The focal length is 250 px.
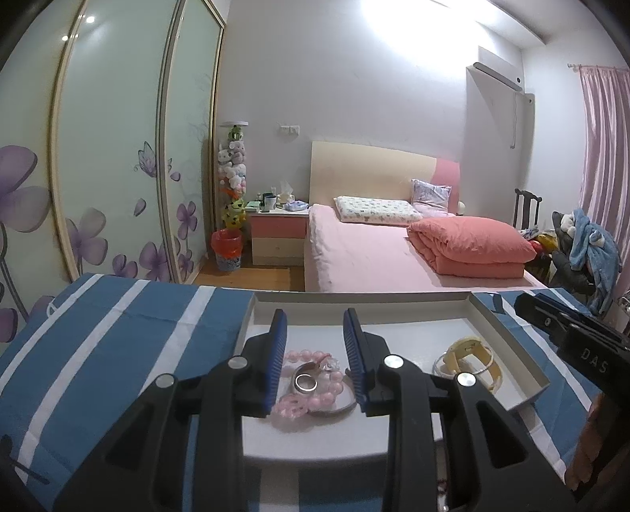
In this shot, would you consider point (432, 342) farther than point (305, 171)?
No

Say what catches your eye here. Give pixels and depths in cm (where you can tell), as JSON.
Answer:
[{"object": "red bin", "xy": [227, 250], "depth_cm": 180.5}, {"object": "pink bed", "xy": [376, 256], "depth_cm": 126.9}, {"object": "blue-and-white striped cloth", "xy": [117, 328], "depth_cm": 24.1}, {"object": "pink bead bracelet", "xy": [312, 358]}, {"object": "nightstand", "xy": [278, 232], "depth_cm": 189.6}, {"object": "silver ring", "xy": [306, 381]}]

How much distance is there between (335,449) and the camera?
0.499 ft

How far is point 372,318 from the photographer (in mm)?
312

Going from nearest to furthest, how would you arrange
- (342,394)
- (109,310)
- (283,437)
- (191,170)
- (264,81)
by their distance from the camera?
1. (283,437)
2. (342,394)
3. (109,310)
4. (191,170)
5. (264,81)

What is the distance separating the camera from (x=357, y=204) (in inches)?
72.87

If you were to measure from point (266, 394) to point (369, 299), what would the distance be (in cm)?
26.4

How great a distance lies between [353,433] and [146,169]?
1411mm

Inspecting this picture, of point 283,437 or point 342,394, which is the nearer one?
point 283,437

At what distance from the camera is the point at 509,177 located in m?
2.131

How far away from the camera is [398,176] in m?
2.035

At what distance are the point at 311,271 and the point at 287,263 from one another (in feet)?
2.159

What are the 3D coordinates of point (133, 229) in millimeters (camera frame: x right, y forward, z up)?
(-909, 979, 135)

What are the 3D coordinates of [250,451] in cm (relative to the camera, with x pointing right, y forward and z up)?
(-5.1, 14.4, -15.5)

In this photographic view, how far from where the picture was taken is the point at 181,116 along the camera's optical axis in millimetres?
1256

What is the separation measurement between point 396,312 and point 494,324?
14.9 cm

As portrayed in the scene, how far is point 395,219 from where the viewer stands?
1.736 metres

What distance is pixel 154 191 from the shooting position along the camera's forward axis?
1140 millimetres
